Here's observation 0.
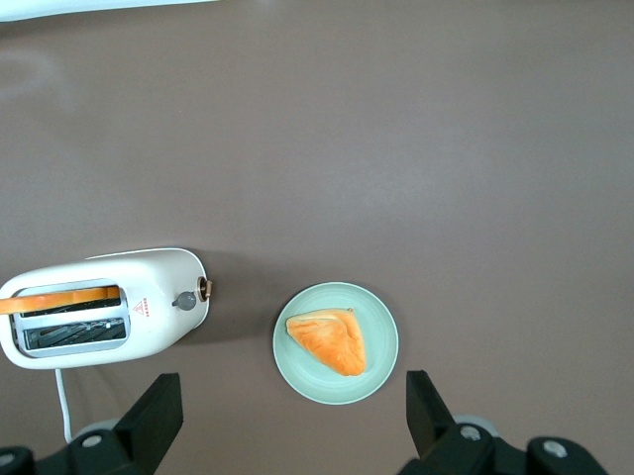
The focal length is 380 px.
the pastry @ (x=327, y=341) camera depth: 583 mm
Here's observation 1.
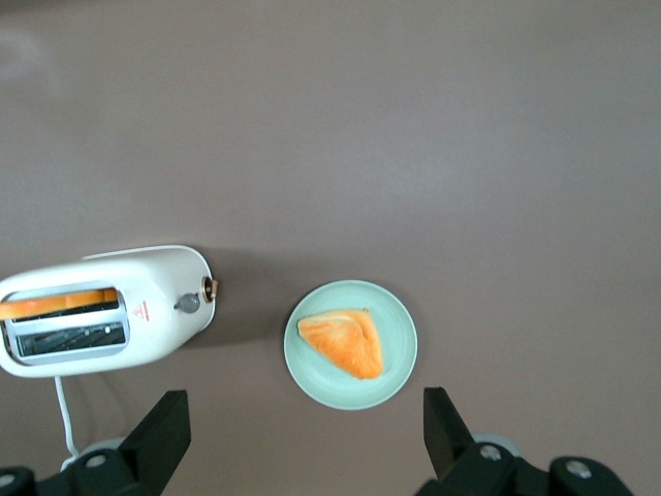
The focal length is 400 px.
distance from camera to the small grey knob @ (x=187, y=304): 468 mm
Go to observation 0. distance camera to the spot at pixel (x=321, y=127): 617 mm
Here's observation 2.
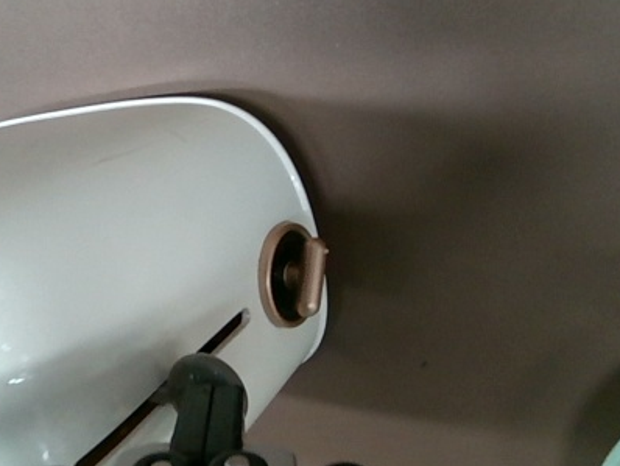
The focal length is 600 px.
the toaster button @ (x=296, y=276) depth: 227 mm
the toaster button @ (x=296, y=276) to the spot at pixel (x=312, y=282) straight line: 7 mm
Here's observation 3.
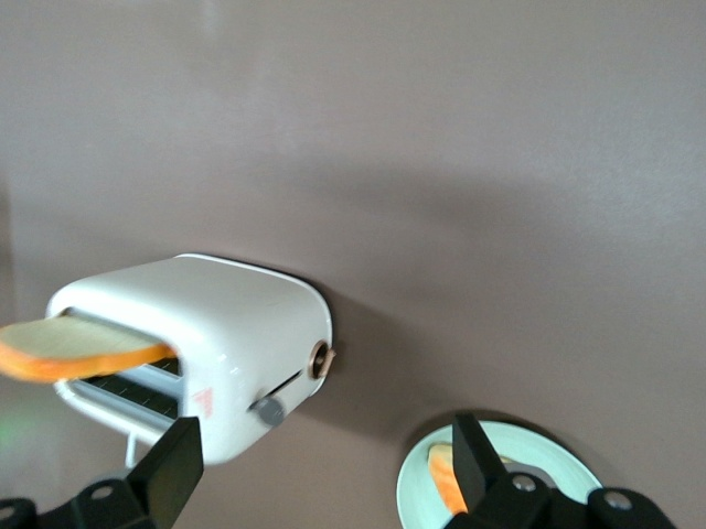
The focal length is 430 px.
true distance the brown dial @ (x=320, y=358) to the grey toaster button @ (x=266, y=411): 104 mm
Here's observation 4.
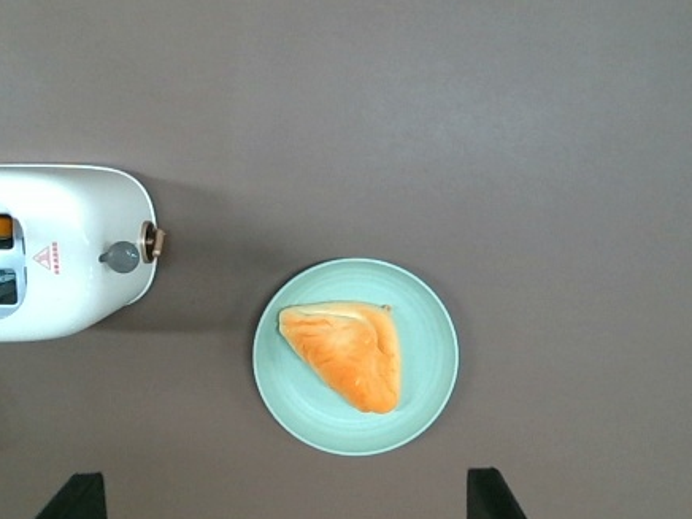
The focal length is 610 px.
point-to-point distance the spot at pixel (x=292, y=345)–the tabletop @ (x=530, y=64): 351 mm
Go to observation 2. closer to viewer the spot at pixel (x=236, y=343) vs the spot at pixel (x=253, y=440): the spot at pixel (x=236, y=343)
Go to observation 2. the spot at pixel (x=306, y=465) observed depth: 338 mm
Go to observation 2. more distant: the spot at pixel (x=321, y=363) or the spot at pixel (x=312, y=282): the spot at pixel (x=321, y=363)
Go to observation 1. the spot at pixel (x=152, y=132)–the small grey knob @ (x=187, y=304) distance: 292 mm
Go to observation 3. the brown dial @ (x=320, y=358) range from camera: 417 mm
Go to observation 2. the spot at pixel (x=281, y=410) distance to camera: 328 mm
